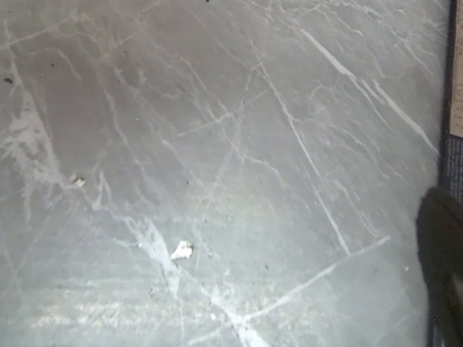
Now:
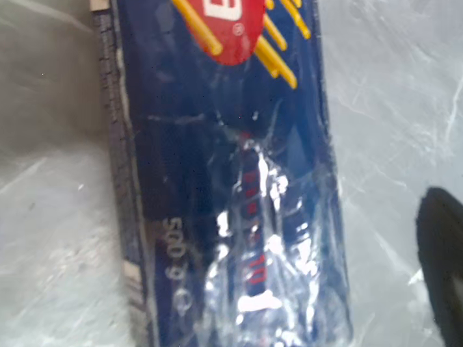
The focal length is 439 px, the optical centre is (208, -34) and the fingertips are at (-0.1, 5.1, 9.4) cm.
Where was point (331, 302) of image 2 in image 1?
out of view
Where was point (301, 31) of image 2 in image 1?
out of view
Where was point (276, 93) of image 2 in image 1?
out of view
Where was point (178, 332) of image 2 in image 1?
out of view
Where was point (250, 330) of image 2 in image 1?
out of view
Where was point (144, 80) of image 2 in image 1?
out of view
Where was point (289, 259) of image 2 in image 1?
out of view
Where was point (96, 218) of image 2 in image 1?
[412, 299]
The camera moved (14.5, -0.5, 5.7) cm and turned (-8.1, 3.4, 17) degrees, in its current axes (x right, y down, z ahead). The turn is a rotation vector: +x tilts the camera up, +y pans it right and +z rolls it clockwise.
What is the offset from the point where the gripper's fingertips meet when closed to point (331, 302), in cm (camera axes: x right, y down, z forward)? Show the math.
Same point in image 1: out of view, so can't triangulate
Depth by eye ≈ 13.2 cm
Right of the camera ≈ 3.7 cm
Down from the camera ≈ 9.5 cm
Offset = (right, down, depth) - fingertips = (3.7, 9.5, 13.2) - (-0.1, 5.1, 9.4) = (3.8, 4.4, 3.8) cm
Is that point where the fingertips would close? no
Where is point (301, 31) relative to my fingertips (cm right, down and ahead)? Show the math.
Same point in image 1: out of view, so can't triangulate
Depth by eye ≈ 14.2 cm
Right of the camera = (x - centre x) × depth / focal length = (301 - 208) × 14.2 / 439 = 3.0 cm
Down from the camera = (y - centre y) × depth / focal length = (31 - (-34)) × 14.2 / 439 = 2.1 cm
Offset = (right, down, depth) - fingertips = (3.0, 2.1, 14.2) - (-0.1, 5.1, 9.4) = (3.1, -3.0, 4.8) cm
Is that point where the fingertips would close? no
